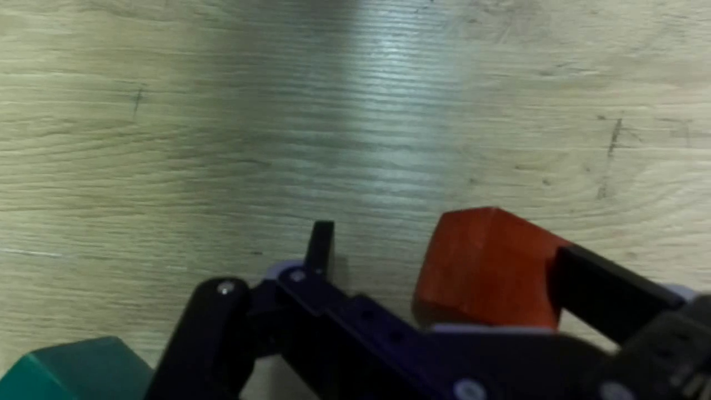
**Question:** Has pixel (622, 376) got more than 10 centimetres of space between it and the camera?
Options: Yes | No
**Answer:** No

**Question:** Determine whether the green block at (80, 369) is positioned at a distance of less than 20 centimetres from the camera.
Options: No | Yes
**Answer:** Yes

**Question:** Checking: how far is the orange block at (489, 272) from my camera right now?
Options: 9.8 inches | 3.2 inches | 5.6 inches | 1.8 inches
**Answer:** 5.6 inches

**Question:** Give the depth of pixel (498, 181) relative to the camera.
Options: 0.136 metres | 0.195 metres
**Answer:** 0.195 metres

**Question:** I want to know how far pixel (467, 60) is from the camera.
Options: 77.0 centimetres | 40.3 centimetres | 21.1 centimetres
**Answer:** 21.1 centimetres

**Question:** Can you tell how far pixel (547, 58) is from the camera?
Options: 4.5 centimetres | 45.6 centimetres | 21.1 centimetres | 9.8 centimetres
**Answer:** 21.1 centimetres

